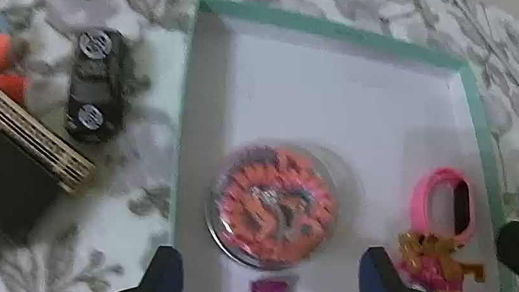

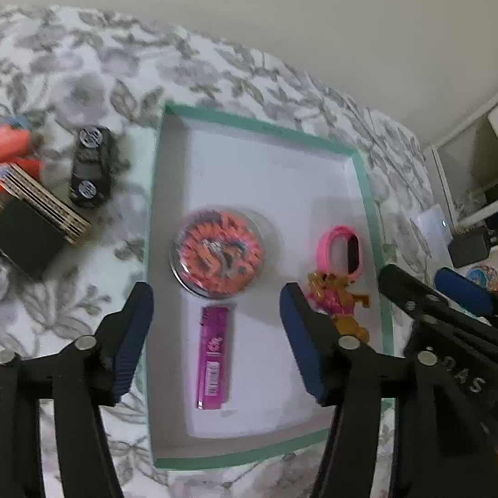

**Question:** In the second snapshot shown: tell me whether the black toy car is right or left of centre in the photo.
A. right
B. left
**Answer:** B

